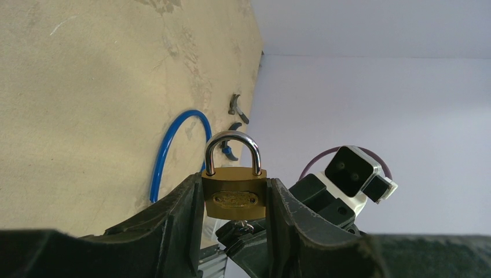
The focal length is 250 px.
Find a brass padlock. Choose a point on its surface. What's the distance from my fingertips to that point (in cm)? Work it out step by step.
Where the fingertips would meet: pixel (235, 182), depth ≈ 14.8 cm
Brass padlock: pixel (234, 185), depth ≈ 13.1 cm
Forward = object depth − fingertip depth = 13.1 − 14.8 = -1.7 cm
Right of the fingertips ≈ 0.0 cm
Down from the fingertips ≈ -0.1 cm
Straight-line distance = √(forward² + right² + down²) = √((-1.7)² + 0.0² + (-0.1)²) = 1.7 cm
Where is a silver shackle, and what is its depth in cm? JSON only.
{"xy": [230, 134], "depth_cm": 12.7}
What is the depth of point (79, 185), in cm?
28.1
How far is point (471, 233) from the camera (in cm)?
65.0
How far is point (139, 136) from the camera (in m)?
0.366
